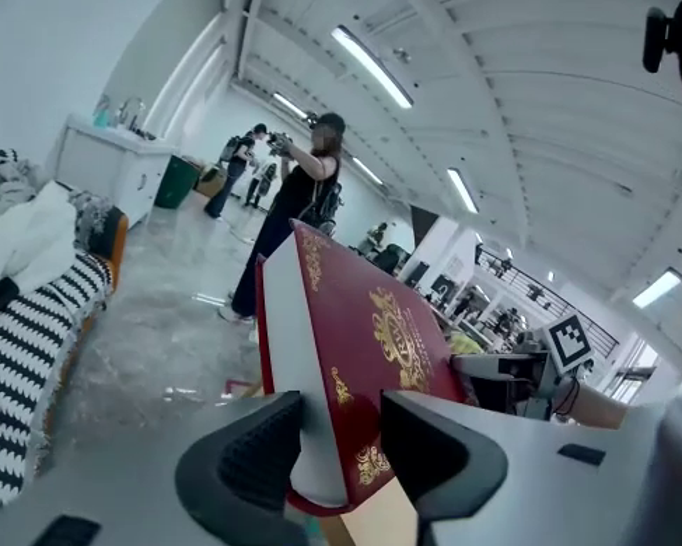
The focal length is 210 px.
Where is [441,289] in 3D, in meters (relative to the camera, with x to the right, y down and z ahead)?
(2.346, 0.353, 4.639)

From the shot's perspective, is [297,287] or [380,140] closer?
[297,287]

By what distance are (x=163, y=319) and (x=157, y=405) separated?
53.6 cm

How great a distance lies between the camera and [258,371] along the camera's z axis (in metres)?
1.092

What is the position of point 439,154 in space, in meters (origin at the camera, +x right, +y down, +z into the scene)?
(1.677, -2.062, 3.244)

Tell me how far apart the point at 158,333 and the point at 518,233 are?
4963mm

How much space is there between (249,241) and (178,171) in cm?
132.8

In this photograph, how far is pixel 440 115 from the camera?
2330mm

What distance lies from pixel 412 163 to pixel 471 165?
4.804ft

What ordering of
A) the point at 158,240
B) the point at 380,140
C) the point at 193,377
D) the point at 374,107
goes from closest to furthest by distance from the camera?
the point at 193,377
the point at 158,240
the point at 374,107
the point at 380,140

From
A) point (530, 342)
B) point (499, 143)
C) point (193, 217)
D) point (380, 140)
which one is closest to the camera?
point (530, 342)

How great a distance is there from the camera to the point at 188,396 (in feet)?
2.321

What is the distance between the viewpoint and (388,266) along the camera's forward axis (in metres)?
3.161

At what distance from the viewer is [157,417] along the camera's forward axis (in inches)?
21.17

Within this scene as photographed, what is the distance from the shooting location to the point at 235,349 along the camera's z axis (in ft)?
3.746

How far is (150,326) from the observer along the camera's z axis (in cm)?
86.4

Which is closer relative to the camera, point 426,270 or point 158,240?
point 158,240

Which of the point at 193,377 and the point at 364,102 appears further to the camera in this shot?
the point at 364,102

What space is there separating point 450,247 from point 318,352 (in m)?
5.368

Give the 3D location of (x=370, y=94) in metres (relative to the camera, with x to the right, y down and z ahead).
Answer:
(0.454, -2.774, 2.759)

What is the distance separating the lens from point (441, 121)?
7.935 ft

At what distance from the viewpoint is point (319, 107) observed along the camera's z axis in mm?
3913

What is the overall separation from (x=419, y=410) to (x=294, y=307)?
0.254 feet
